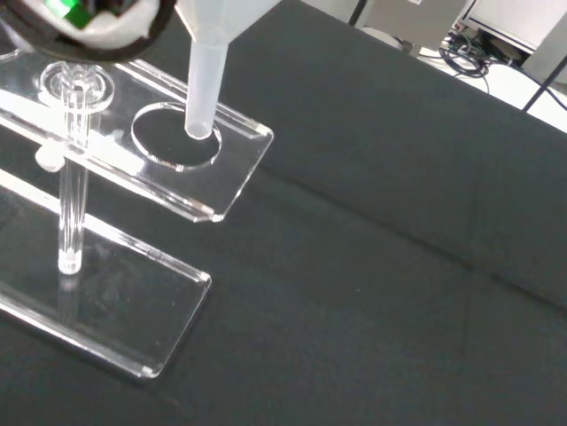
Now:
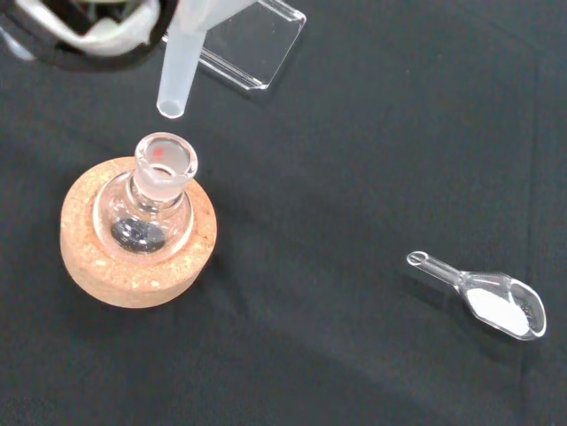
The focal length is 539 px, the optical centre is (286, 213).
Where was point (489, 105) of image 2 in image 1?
[411, 342]
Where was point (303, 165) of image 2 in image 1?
out of view
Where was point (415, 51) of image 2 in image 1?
[331, 289]
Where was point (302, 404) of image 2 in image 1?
out of view
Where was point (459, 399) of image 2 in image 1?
out of view
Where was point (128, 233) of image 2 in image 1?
out of view
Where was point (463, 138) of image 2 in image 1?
[380, 392]
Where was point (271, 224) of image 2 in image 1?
out of view
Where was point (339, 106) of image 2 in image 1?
[241, 378]
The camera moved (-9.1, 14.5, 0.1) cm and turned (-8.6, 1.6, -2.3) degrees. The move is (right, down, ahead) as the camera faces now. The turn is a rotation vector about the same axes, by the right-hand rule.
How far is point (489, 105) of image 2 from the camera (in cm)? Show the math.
In image 1: (411, 342)
Lens distortion: small
Without the rotation = (411, 342) rotated by (8.6, -1.6, 2.3) degrees = (389, 263)
Disparity in y = 263 − 105 = 158 px
Pixels from centre = 263 − 213 = 50 px
Depth = (focal length × move down − pixels from centre × move ahead) / disparity = (539 × 14.5 − 50 × 0.1) / 158 = (7815.5 − 5) / 158 = 7810.5 / 158 = 49.4 cm
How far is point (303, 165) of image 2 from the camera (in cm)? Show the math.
In image 1: out of view, so can't triangulate
Estimated depth ≈ 38.3 cm
